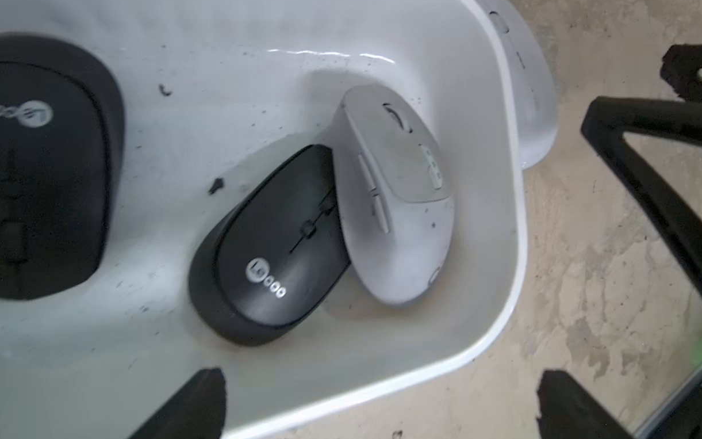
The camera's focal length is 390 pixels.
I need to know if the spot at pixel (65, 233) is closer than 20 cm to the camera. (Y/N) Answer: Y
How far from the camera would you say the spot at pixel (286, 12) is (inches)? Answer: Maybe 6.8 in.
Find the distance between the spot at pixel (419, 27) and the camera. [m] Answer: I'd estimate 0.187 m.
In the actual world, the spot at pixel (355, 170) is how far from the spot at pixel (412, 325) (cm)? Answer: Looks like 8.2 cm.
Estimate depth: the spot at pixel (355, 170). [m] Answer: The camera is 0.173 m from the spot at pixel (355, 170).
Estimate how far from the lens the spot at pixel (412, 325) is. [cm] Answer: About 20.1 cm from the camera.
